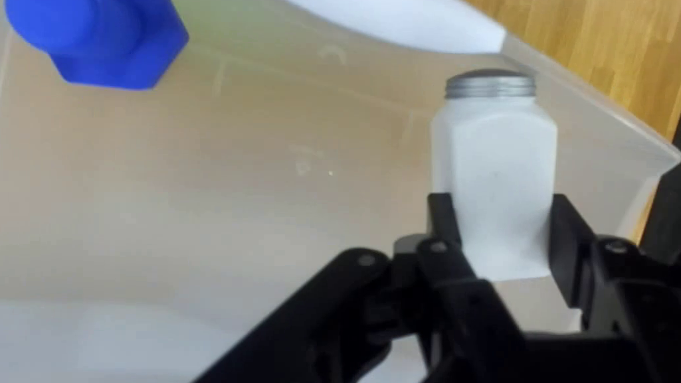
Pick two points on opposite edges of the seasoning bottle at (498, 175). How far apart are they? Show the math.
True size ≈ 4.0 cm
Edges: (431, 175), (555, 175)
Apparent size = 555 − 431 = 124 px
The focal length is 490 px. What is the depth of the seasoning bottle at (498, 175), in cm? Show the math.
Depth = focal length × true size ÷ apparent size = 490 × 4.0 ÷ 124 = 15.8 cm
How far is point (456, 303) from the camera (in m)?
0.096
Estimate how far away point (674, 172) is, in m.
1.545
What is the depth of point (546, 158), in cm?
15.7
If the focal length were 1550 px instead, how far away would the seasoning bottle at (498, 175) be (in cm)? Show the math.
Depth = focal length × true size ÷ apparent size = 1550 × 4.0 ÷ 124 = 50.0 cm
